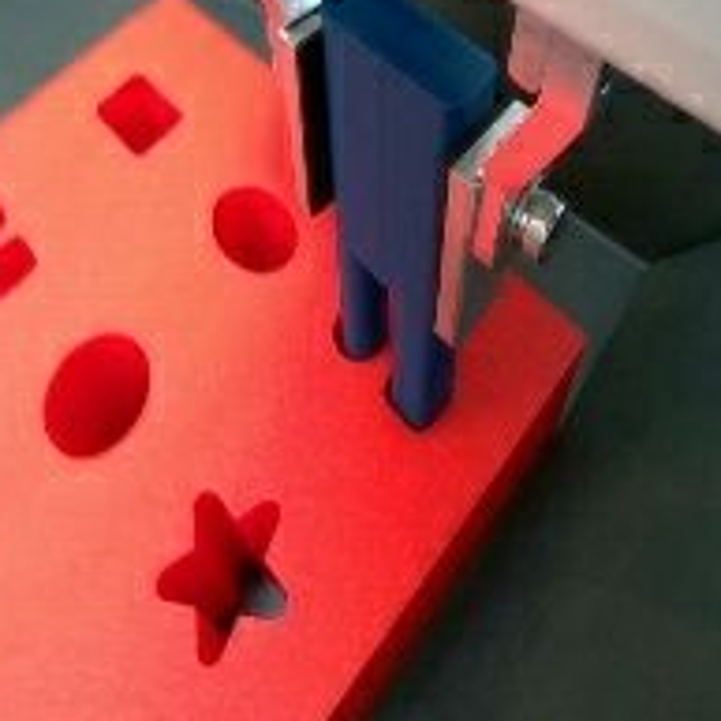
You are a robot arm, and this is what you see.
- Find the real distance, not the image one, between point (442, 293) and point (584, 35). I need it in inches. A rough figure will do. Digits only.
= 2
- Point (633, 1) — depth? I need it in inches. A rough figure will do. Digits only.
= 3
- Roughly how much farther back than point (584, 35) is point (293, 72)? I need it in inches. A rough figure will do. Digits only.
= 2
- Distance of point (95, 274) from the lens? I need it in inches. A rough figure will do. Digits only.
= 8
